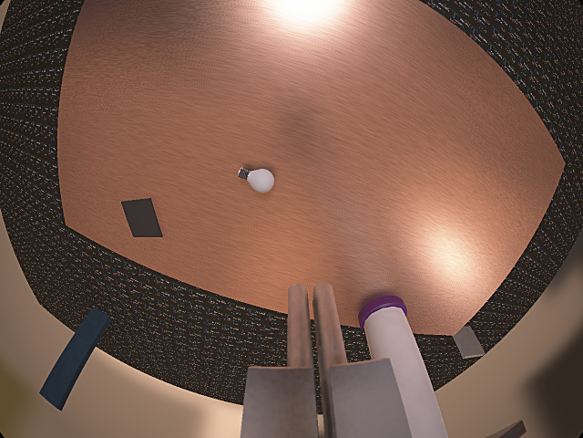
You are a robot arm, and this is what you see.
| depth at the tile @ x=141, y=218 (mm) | 284 |
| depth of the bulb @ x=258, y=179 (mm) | 233 |
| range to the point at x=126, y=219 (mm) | 289 |
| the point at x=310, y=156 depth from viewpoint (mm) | 245 |
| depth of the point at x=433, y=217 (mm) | 275 |
